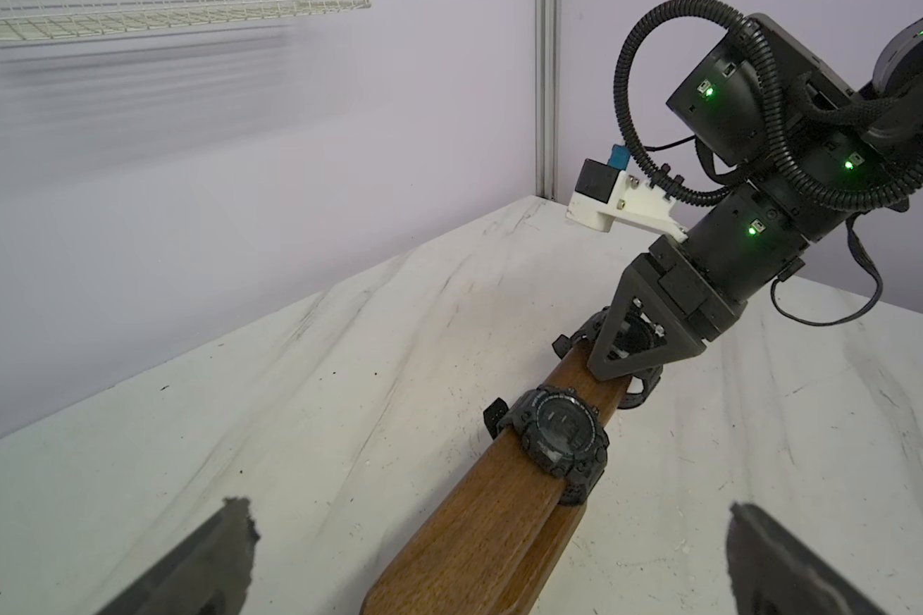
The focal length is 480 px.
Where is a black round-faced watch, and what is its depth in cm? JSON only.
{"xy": [564, 439], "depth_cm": 28.7}
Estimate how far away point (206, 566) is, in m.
0.080
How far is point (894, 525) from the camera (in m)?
0.333
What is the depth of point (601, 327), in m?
0.366
